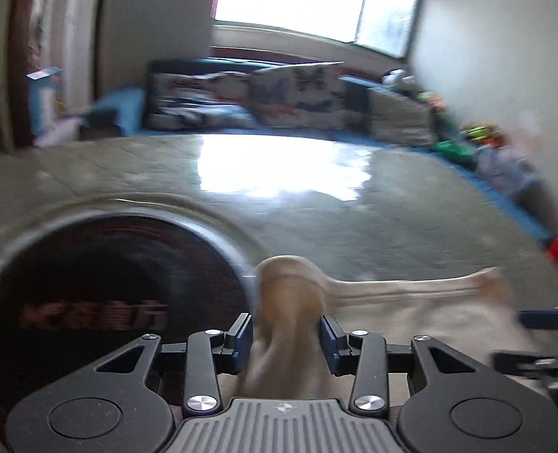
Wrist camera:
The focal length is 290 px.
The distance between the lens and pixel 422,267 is 25.2 cm.
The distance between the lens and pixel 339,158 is 44.6 cm.
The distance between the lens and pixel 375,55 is 246.8 cm.
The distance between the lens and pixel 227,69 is 164.8 cm.
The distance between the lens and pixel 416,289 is 21.2 cm.
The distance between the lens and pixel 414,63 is 252.4 cm.
